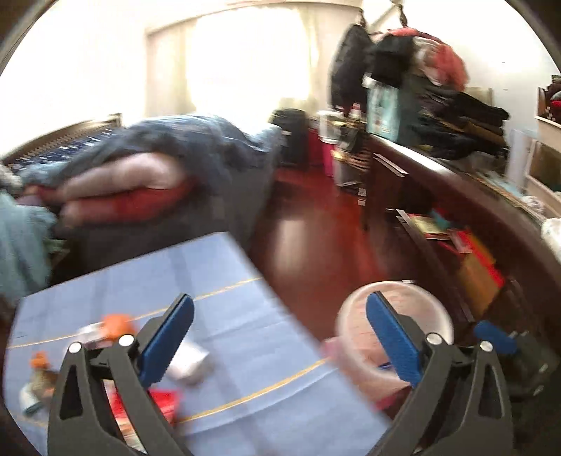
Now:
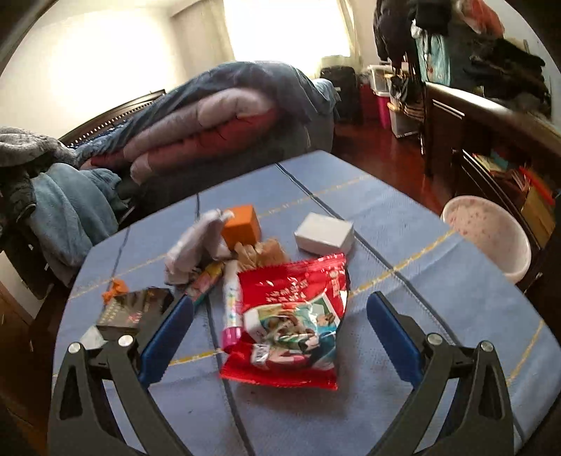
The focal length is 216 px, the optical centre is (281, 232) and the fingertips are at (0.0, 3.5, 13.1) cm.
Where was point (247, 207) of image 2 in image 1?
[117, 316]
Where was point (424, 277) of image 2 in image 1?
[265, 415]
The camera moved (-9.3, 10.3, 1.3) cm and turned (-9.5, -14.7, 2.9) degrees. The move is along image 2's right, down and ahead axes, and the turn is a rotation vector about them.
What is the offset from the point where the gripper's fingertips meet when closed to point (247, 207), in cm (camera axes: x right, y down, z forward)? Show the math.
Match in image 1: (117, 316)
Lens distortion: too large to triangulate
Depth by eye: about 24.1 cm
Right of the camera: about -3.9 cm
Down from the camera: about -2.9 cm
From the fingertips = (right, down, depth) - fingertips = (-3.9, -2.9, 24.1) - (0.0, 3.5, 13.1) = (-3.9, -6.4, 11.0) cm
Between the fingers? no
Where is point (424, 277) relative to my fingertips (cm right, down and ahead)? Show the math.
Match in image 1: (265, 415)
Lens distortion: too large to triangulate
Depth by eye: about 15.9 cm
Right of the camera: about 12.8 cm
Down from the camera: about 4.0 cm
From the fingertips = (right, down, depth) - fingertips = (12.8, 4.0, 15.9) - (0.0, 3.5, 13.1) = (12.8, 0.5, 2.8) cm
Between the fingers? no
